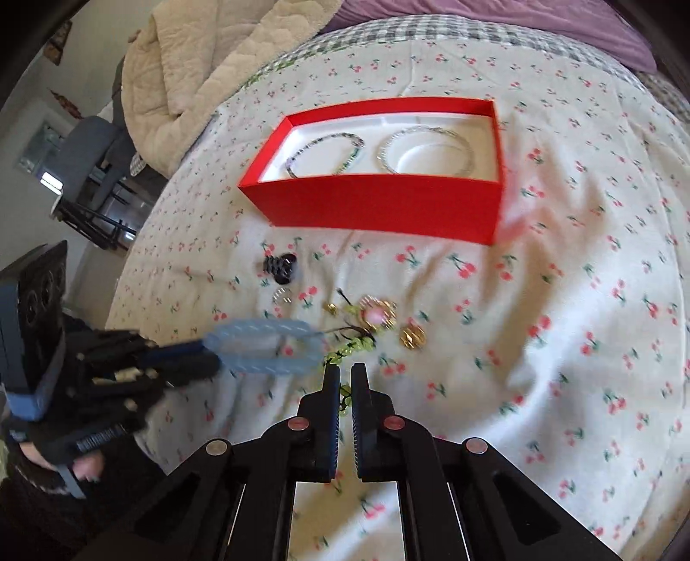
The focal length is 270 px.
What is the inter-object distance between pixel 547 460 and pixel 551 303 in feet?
0.279

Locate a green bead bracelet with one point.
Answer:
[349, 348]

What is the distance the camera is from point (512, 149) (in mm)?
161

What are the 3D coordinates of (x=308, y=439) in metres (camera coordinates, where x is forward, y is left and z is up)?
(0.076, 0.012, -0.043)

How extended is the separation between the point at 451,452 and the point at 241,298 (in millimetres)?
190

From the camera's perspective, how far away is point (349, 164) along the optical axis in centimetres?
16.8

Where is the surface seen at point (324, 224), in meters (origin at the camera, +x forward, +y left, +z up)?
(0.192, 0.016, 0.059)

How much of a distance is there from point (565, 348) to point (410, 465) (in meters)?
0.119

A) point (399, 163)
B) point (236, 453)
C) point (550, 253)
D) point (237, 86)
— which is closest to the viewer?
point (236, 453)

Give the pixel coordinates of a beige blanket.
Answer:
(207,65)

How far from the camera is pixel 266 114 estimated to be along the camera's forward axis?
0.292m

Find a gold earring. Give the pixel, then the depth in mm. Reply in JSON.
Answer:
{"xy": [413, 337], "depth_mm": 152}

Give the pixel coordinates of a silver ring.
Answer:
[283,297]

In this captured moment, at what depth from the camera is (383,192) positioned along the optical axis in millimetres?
139

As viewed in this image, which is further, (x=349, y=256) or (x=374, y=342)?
(x=349, y=256)

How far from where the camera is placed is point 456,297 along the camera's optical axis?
0.481 ft

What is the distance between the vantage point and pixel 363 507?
4.26 inches

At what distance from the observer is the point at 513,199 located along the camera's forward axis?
152 millimetres

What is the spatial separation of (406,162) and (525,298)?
0.371ft

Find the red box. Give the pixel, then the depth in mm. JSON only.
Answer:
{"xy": [380, 207], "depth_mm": 153}

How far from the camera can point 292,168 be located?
187 mm

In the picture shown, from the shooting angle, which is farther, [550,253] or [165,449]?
[165,449]

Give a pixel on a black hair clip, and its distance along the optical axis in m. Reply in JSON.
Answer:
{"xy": [280, 266], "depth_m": 0.195}
